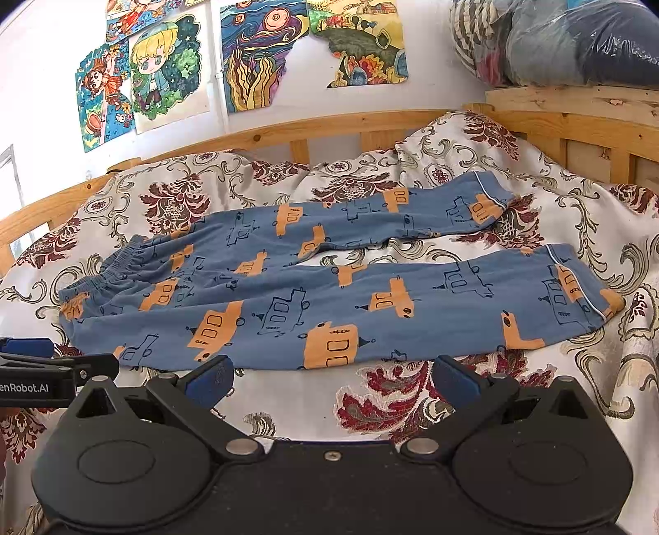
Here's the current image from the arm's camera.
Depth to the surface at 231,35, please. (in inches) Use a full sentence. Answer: Along the camera's viewing axis, the surface at 231,35 is 24.9 in out.
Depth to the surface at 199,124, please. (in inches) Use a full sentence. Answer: Along the camera's viewing axis, the surface at 199,124 is 29.6 in out.
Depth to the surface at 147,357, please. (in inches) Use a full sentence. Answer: Along the camera's viewing axis, the surface at 147,357 is 9.8 in out.
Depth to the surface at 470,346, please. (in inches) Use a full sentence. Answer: Along the camera's viewing axis, the surface at 470,346 is 8.4 in out.
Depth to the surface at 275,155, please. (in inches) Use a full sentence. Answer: Along the camera's viewing axis, the surface at 275,155 is 30.1 in out.
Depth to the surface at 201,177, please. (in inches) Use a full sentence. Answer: Along the camera's viewing axis, the surface at 201,177 is 23.4 in out.
